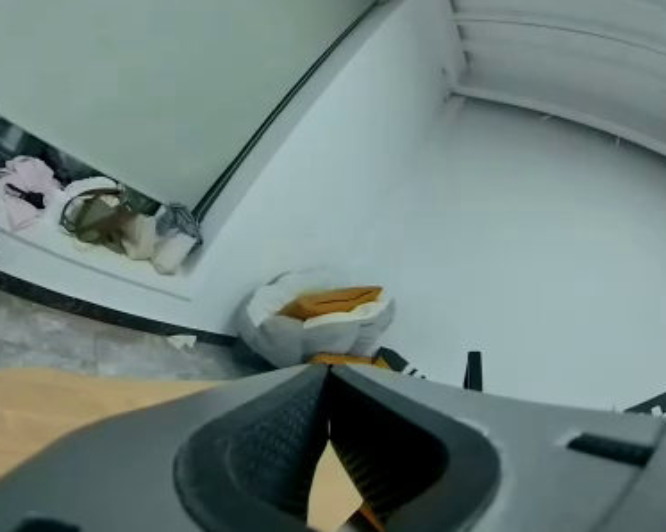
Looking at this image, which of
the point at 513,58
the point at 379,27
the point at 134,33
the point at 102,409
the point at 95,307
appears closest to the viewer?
the point at 102,409

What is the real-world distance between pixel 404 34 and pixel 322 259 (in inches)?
64.53

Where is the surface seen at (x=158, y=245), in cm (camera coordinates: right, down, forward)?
(-85.2, -8.5, 117.0)

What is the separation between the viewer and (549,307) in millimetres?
1320

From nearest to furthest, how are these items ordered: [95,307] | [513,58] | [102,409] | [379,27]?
[102,409], [95,307], [379,27], [513,58]

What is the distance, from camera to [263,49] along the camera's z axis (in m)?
1.122

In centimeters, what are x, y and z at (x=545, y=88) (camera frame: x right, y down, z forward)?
(163.9, -129.6, 148.4)

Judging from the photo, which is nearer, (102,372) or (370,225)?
(102,372)

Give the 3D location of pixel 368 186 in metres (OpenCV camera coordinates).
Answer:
(0.258, -0.565, 1.859)

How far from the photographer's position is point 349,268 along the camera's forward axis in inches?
80.02

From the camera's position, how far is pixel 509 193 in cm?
159.8

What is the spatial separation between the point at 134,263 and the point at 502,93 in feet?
8.760

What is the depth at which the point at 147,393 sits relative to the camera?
0.518 metres

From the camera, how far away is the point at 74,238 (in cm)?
83.7

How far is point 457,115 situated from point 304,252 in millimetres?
1719

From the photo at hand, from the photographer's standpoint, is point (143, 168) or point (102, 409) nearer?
point (102, 409)

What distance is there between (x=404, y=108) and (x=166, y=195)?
165.7cm

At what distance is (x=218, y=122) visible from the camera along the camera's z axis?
1218mm

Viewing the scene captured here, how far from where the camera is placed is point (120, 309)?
3.684 feet

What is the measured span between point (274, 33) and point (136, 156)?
958 millimetres

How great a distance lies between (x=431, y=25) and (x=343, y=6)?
67.7 cm

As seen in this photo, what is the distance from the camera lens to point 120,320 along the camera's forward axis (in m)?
1.147

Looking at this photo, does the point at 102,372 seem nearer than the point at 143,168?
Yes
